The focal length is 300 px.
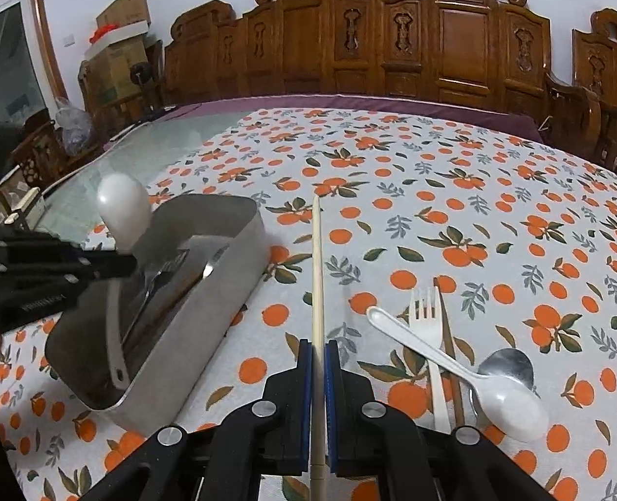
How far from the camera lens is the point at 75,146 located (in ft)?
4.49

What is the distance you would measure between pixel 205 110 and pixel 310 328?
4.820 ft

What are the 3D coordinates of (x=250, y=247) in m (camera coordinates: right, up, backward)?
(-0.046, 0.003, -0.235)

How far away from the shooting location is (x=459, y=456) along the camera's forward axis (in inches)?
2.11

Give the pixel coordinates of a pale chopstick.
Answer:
[317,289]

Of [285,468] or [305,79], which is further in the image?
[305,79]

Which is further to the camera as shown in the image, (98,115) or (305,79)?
(98,115)

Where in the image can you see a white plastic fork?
(427,323)

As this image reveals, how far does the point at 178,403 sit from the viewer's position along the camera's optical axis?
6.79 inches

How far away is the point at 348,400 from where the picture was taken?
0.273 ft

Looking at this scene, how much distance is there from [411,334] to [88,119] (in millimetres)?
2138

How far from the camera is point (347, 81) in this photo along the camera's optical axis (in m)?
1.14

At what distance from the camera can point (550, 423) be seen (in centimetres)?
12.4

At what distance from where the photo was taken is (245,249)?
0.23 m

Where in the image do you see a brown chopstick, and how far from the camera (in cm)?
(449, 337), 19.0 cm

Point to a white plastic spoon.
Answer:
(508,408)

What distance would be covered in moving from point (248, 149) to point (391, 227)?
318 millimetres

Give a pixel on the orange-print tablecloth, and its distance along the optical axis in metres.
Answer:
(466, 201), 0.307 metres

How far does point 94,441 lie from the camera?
0.15 m

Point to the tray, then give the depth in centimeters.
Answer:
(202, 308), 19.0 centimeters

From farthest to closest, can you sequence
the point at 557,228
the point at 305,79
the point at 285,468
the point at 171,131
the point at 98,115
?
the point at 98,115, the point at 305,79, the point at 171,131, the point at 557,228, the point at 285,468

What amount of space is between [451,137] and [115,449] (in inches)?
23.36

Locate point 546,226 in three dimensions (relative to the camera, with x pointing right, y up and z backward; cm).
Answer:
(26.6, 3.4, -25.9)
